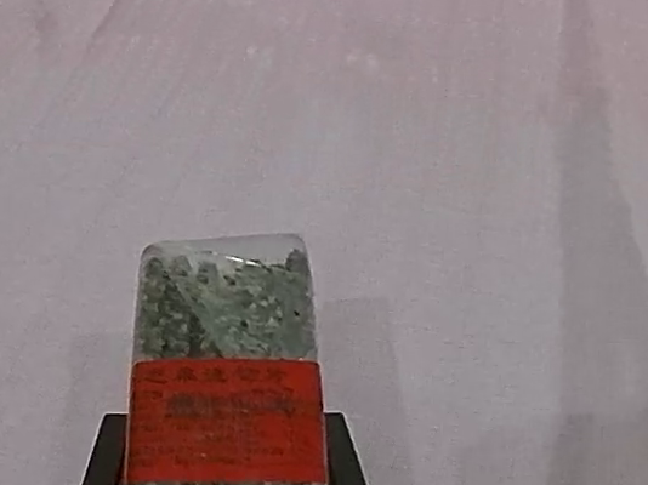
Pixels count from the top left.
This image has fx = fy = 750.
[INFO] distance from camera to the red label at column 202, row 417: 9.8 centimeters
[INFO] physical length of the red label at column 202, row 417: 2.6 centimeters
